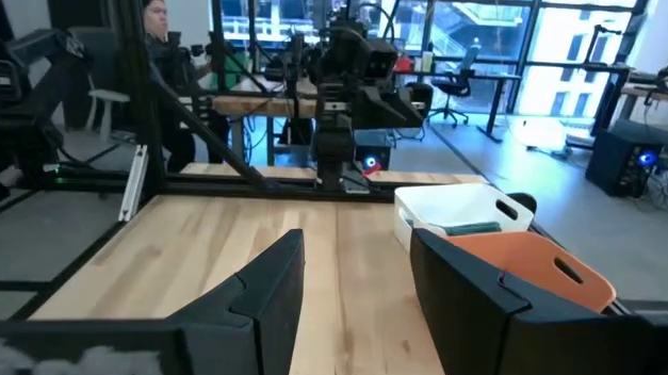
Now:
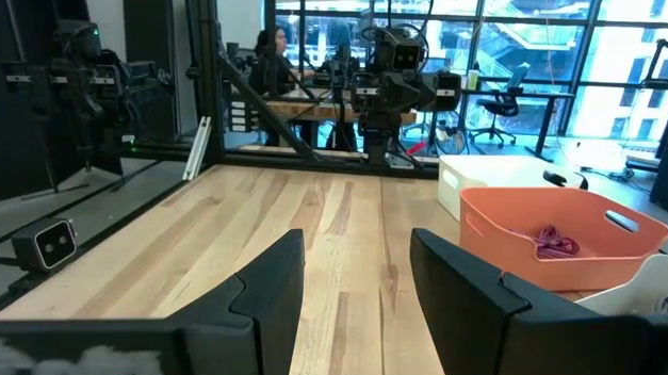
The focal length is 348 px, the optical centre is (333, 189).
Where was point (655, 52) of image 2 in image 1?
[592, 37]
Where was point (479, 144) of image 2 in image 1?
[435, 124]
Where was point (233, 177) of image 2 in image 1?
[177, 213]
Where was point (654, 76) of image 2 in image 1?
[591, 59]
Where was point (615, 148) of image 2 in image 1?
[556, 126]
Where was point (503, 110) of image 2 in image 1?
[456, 90]
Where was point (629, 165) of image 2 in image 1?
[568, 144]
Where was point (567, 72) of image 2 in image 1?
[514, 51]
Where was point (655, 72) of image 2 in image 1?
[591, 56]
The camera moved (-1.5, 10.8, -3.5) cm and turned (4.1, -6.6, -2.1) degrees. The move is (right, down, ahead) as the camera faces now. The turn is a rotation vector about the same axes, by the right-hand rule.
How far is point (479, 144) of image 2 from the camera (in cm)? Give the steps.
Same point in image 1: (435, 124)
Lens distortion: small
Without the rotation = (435, 124) rotated by (-4.1, 6.6, 2.1) degrees = (481, 152)
Disparity in y = 152 - 144 = 8 px, too small to triangulate
Depth by eye ≈ 465.9 cm
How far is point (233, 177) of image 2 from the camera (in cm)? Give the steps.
Same point in image 1: (177, 213)
Lens distortion: small
Without the rotation = (177, 213) rotated by (-4.1, 6.6, 2.1) degrees = (221, 232)
Disparity in y = 232 - 177 = 55 px
Pixels from centre = 232 - 189 = 43 px
Depth = (focal length · move down - pixels from centre · move ahead) / disparity = (348 · 10.8 - 43 · (-3.5)) / 55 = (3758.4 - (-150.5)) / 55 = 3908.9 / 55 = 71.1 cm
